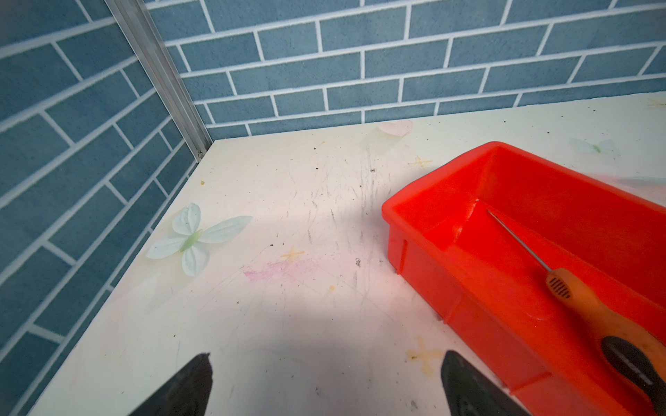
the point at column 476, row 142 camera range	0.307 meters.
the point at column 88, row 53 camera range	0.280 meters.
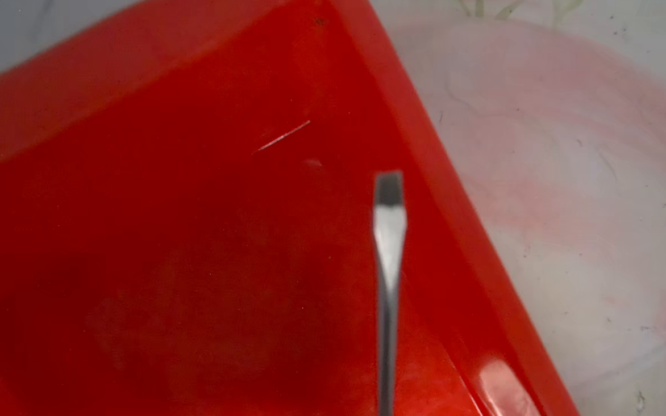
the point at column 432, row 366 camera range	0.123 meters.
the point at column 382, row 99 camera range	0.081 meters.
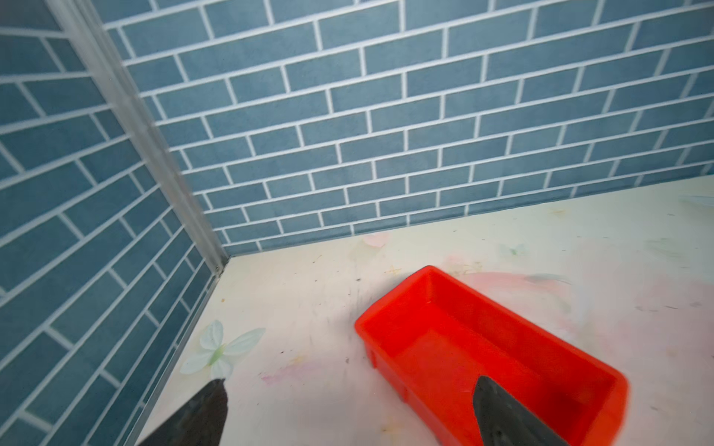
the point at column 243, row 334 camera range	0.377 meters.
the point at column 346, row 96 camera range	0.409 meters.
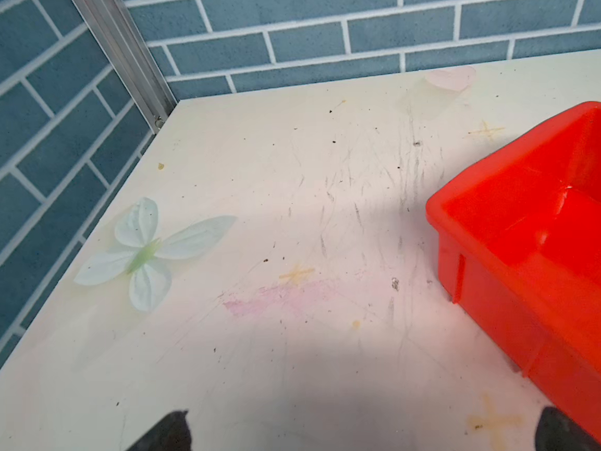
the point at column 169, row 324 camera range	0.246 meters.
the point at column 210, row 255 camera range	0.276 meters.
